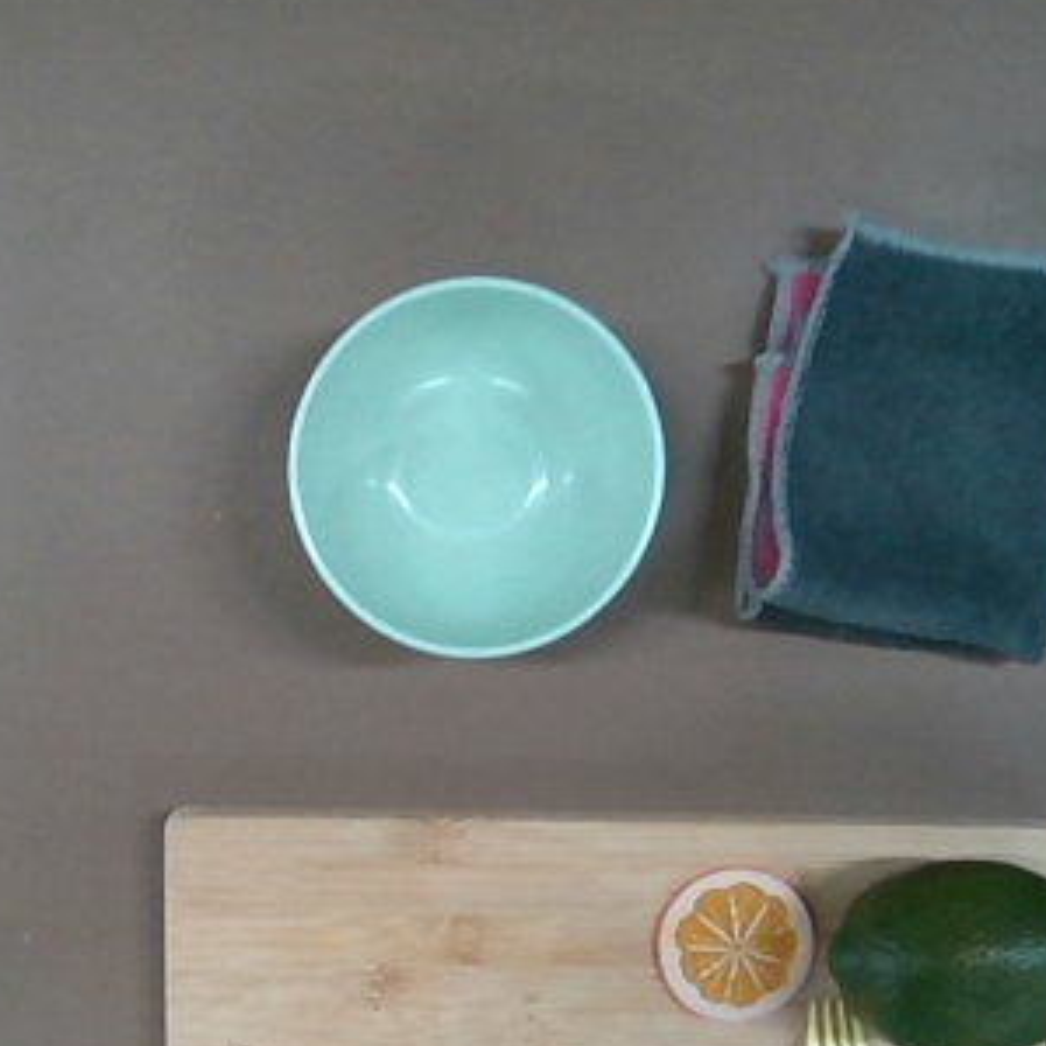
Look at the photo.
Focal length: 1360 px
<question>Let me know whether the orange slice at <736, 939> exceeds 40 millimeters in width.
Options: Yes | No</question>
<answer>Yes</answer>
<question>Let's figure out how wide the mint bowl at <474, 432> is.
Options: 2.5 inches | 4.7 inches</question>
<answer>4.7 inches</answer>
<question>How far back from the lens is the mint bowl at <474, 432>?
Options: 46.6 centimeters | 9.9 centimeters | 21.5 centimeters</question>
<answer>46.6 centimeters</answer>
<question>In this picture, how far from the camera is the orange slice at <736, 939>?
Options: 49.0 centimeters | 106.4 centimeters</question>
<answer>49.0 centimeters</answer>
